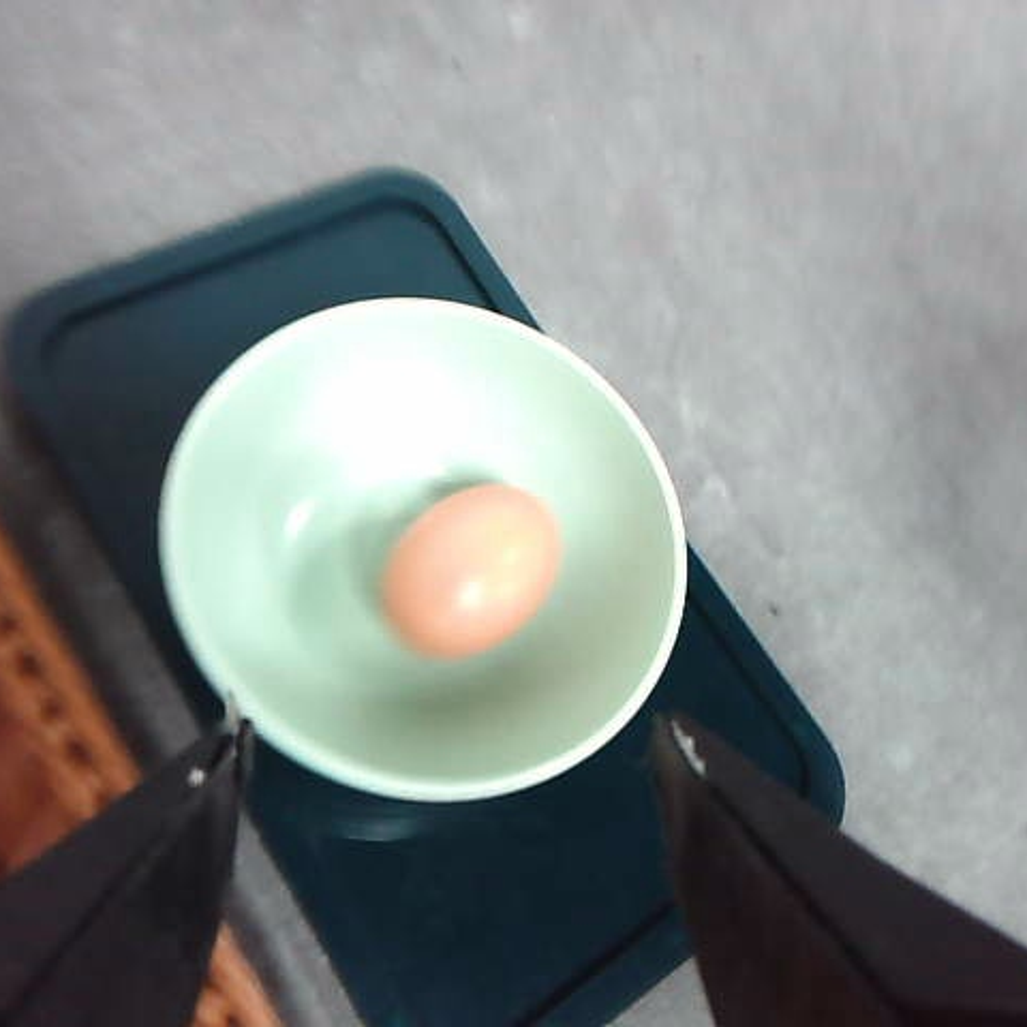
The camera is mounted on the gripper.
From this photo, how wide is the egg at pixel 473,568?
[1] 4.2 inches [2] 2.3 inches
[2]
Please report the distance between the lens and the egg at pixel 473,568.
[1] 44.7 inches [2] 22.1 inches [3] 10.9 inches [4] 90.6 inches
[3]
